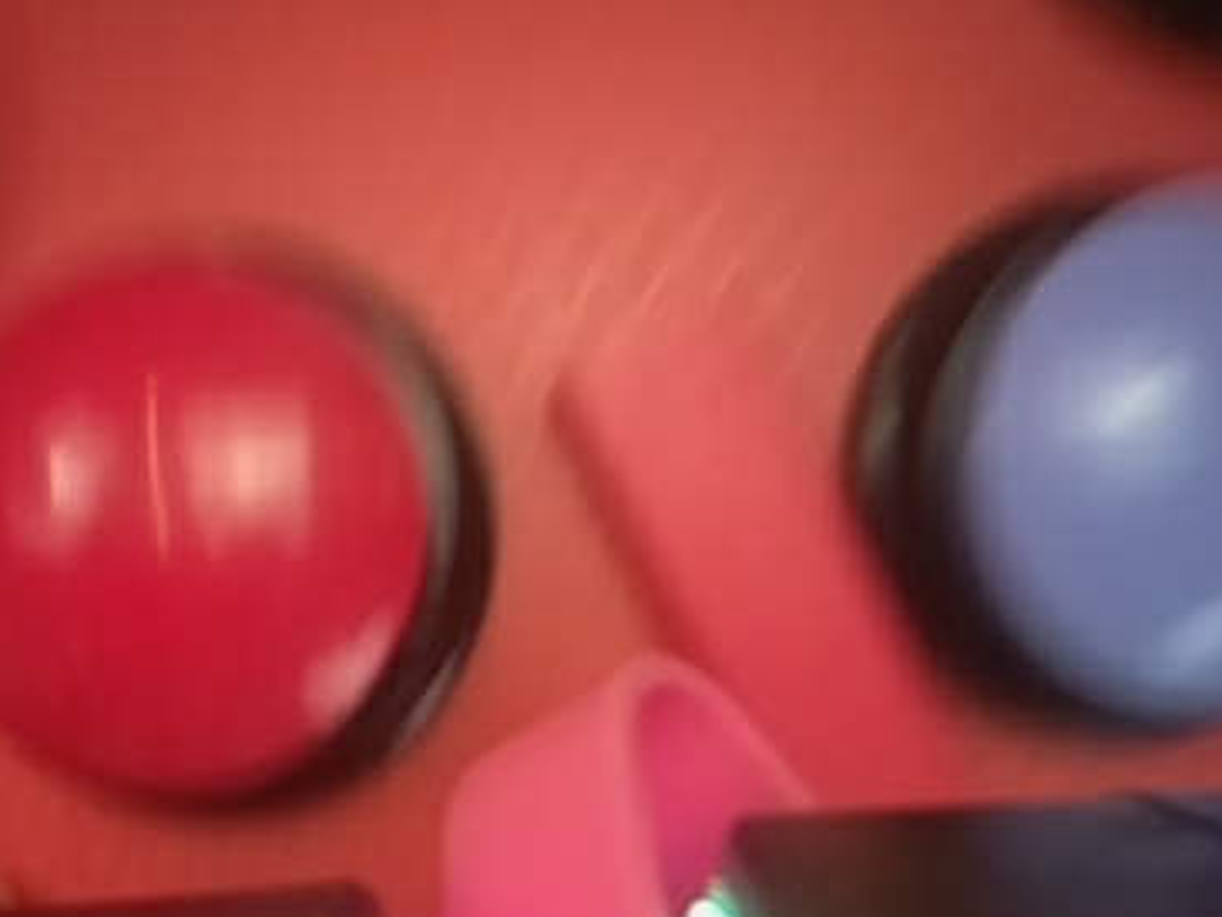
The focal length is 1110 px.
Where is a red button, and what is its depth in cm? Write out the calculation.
Location: (179, 518)
Opposite edges: (0, 339), (365, 705)
Span in the image = √((365 − 0)² + (705 − 339)²) = 517 px
True span ≈ 6.9 cm
Depth = focal length × true span ÷ span in the image = 1110 × 6.9 ÷ 517 = 14.8 cm
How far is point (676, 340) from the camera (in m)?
0.16
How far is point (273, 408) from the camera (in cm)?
14.5
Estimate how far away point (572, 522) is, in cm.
17.9
